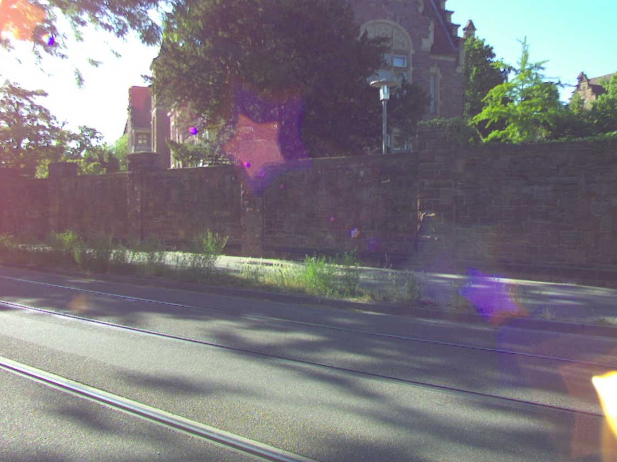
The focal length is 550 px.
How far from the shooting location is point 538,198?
941 cm

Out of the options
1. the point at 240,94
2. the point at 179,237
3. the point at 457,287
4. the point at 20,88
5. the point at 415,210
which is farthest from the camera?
the point at 20,88

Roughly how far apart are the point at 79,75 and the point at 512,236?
53.5 ft

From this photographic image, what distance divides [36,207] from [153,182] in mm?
6946

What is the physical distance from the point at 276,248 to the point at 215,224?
2109 mm

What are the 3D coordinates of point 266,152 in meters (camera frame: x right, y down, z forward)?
(-1.02, -1.85, 13.25)

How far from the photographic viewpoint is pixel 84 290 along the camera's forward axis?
10.0 meters

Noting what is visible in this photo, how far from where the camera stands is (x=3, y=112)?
41.5 metres

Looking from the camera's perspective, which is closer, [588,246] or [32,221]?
[588,246]

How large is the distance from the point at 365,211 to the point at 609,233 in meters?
4.51

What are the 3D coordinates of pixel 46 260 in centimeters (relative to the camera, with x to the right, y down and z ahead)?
(-630, 68, 1325)

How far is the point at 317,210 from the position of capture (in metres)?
12.3

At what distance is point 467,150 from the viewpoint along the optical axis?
10.1 metres

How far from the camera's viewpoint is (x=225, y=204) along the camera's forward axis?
553 inches

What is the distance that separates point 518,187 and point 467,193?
92cm

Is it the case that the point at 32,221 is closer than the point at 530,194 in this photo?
No

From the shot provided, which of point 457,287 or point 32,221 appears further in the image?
point 32,221

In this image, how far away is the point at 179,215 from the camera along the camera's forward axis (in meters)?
15.2

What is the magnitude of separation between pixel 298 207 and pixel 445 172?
368 cm

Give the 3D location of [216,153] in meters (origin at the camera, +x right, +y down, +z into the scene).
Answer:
(-3.48, -2.86, 20.63)

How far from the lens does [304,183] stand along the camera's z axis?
41.1ft

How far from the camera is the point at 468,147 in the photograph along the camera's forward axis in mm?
10550

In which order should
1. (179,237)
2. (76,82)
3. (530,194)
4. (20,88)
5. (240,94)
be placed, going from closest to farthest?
(530,194) → (179,237) → (240,94) → (76,82) → (20,88)
